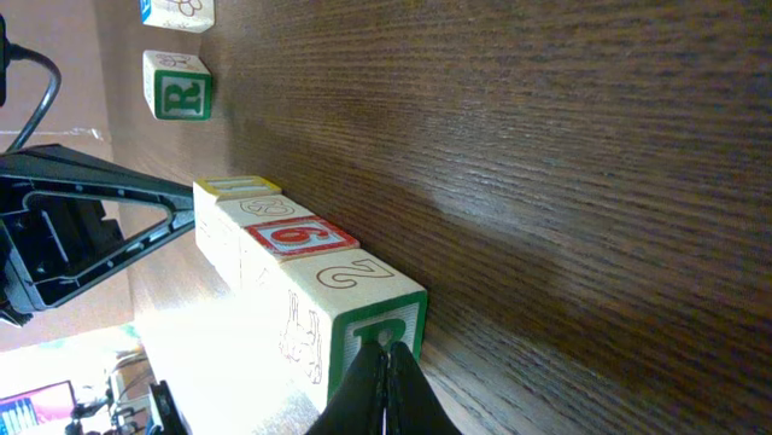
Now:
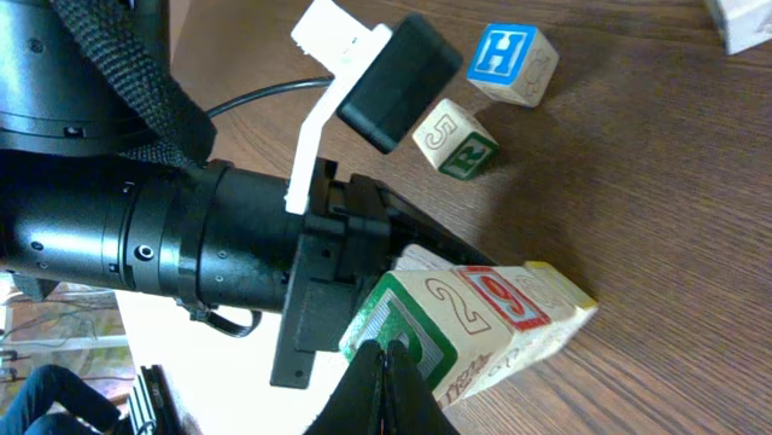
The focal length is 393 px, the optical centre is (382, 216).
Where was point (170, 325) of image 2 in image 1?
[159, 342]
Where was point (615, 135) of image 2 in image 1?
[247, 17]
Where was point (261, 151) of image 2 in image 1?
[148, 165]
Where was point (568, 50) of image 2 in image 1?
out of view
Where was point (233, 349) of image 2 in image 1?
[179, 344]
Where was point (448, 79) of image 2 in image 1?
moved
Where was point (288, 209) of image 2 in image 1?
out of view
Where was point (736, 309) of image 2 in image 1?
[321, 138]
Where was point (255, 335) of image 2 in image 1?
[182, 326]
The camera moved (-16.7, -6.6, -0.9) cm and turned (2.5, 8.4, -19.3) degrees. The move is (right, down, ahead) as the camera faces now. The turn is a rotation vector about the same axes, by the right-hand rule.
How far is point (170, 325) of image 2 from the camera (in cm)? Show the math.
Match in image 1: (159, 342)
Lens distortion: small
Without the rotation = (159, 342) rotated by (-2.5, -8.4, 19.3) degrees = (35, 274)
Shift in x = 35 - 170 = -135 px
Pixels from centre = 35 - 382 = -347 px
Depth = (focal length × move right - pixels from centre × move ahead) / shift = (393 × (-16.7) - (-347) × (-0.9)) / (-135) = (-6563.1 - 312.3) / (-135) = -6875.4 / (-135) = 50.9 cm
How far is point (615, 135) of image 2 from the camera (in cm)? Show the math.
Match in image 1: (247, 17)
Lens distortion: small
Without the rotation = (247, 17) rotated by (-2.5, -8.4, 19.3) degrees = (259, -15)
Shift in x = 259 - 615 = -356 px
Pixels from centre = 259 - 382 = -123 px
Depth = (focal length × move right - pixels from centre × move ahead) / shift = (393 × (-16.7) - (-123) × (-0.9)) / (-356) = (-6563.1 - 110.7) / (-356) = -6673.8 / (-356) = 18.7 cm
